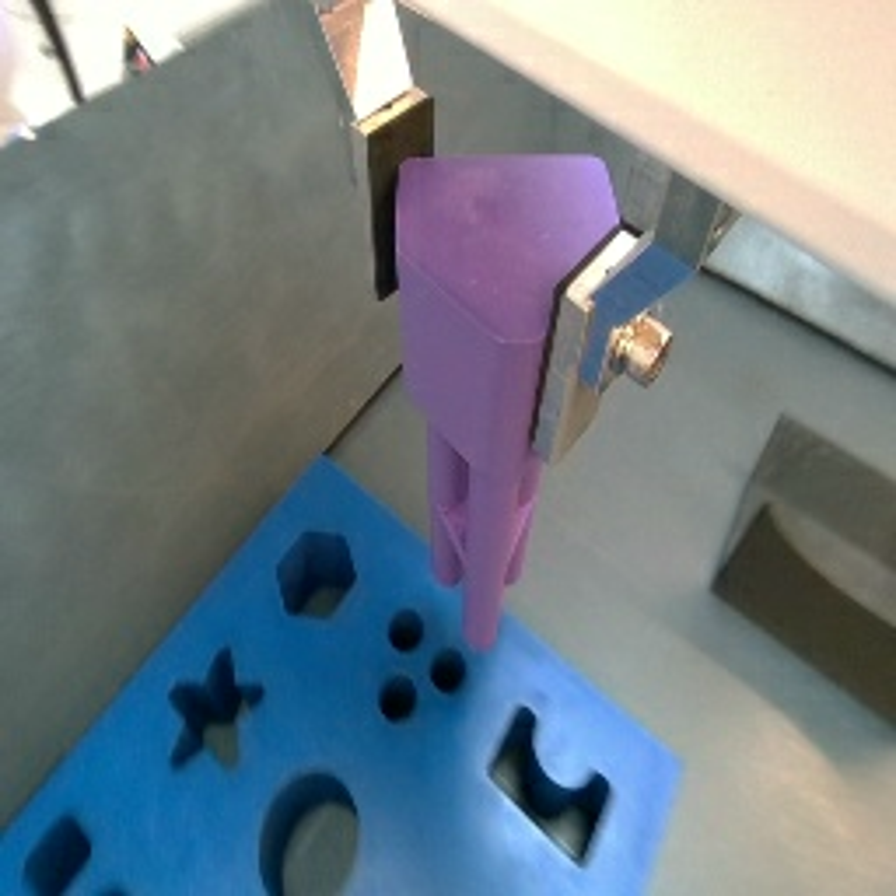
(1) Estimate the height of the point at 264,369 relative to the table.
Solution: 5.5 centimeters
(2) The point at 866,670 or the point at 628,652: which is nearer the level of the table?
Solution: the point at 628,652
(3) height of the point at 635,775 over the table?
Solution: 5.0 centimeters
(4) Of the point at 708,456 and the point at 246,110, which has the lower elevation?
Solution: the point at 708,456
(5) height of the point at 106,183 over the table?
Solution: 14.3 centimeters
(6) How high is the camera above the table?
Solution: 31.0 centimeters
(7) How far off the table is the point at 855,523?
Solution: 1.5 centimeters
